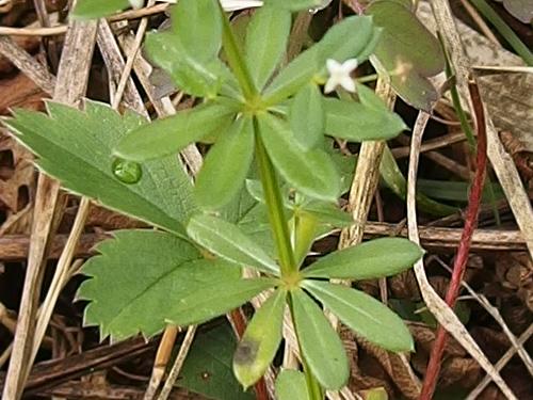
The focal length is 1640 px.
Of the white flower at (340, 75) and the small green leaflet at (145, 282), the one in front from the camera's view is the white flower.
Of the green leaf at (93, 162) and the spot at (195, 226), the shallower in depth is the spot at (195, 226).
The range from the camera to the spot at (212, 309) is 224 mm.
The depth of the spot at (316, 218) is 233 mm.
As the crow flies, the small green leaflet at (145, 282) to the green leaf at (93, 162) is 21 mm.
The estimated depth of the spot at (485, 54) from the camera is 328 mm.
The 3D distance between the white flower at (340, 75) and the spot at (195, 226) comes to 42 mm.
